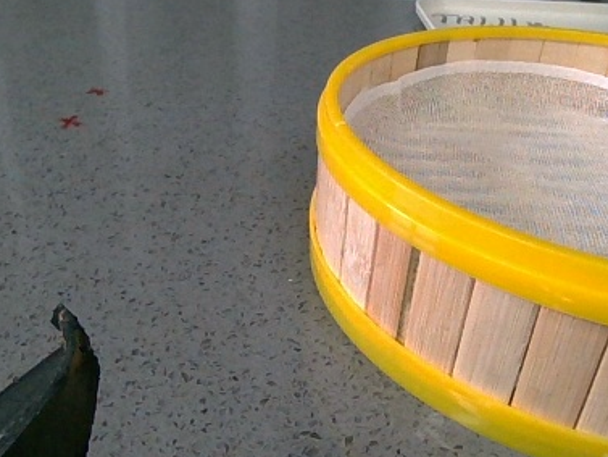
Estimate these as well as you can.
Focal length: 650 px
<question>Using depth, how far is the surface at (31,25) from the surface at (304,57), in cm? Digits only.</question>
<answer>24.2</answer>
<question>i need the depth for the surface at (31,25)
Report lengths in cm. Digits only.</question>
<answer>54.5</answer>
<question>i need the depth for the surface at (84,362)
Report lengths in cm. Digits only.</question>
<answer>9.3</answer>
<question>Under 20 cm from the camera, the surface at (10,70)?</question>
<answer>no</answer>
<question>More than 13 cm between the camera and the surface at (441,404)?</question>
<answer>yes</answer>
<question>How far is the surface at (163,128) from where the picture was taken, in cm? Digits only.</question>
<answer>37.0</answer>
